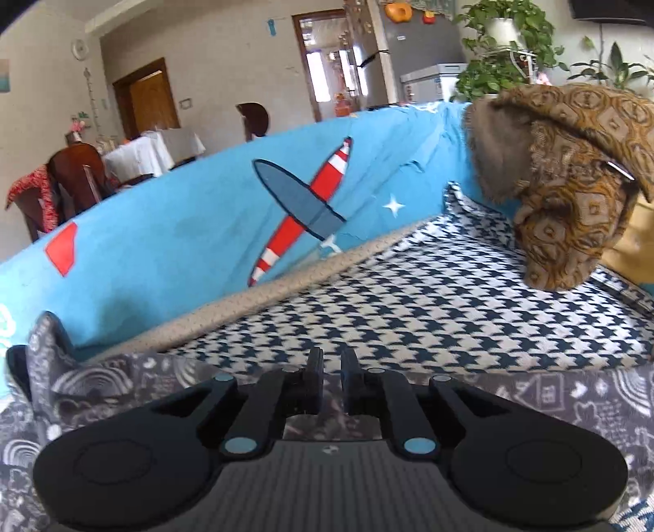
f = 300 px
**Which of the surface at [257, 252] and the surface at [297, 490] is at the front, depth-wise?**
surface at [297, 490]

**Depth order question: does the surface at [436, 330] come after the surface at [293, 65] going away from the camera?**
No

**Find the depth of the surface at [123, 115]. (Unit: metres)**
2.83

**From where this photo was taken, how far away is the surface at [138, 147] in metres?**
1.37

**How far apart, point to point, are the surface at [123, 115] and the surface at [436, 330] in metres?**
4.39

